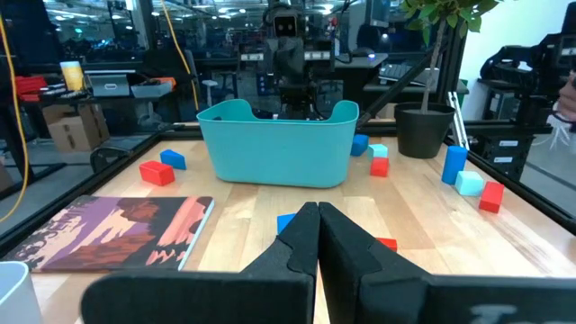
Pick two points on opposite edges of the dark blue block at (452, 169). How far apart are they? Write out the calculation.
Actual size: about 6.9 cm
Edge pixels: (449, 184), (458, 146)
Apparent size = sqrt((458 - 449)^2 + (184 - 146)^2) = 39 px
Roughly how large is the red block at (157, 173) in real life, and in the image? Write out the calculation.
Actual size: about 6.5 cm
Edge pixels: (140, 173), (173, 173)
Apparent size = 173 - 140 = 33 px
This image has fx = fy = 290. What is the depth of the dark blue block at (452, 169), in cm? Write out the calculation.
Distance from the camera = focal length * actual size / apparent size = 290 * 6.9 / 39 = 51.3 cm
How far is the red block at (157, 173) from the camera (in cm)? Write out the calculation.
Distance from the camera = focal length * actual size / apparent size = 290 * 6.5 / 33 = 57.1 cm
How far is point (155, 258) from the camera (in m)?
0.345
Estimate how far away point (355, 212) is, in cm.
44.1
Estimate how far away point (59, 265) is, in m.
0.339
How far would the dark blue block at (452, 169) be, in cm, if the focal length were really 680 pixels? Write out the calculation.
Distance from the camera = focal length * actual size / apparent size = 680 * 6.9 / 39 = 120.3 cm
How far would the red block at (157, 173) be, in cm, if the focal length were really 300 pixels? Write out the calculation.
Distance from the camera = focal length * actual size / apparent size = 300 * 6.5 / 33 = 59.1 cm
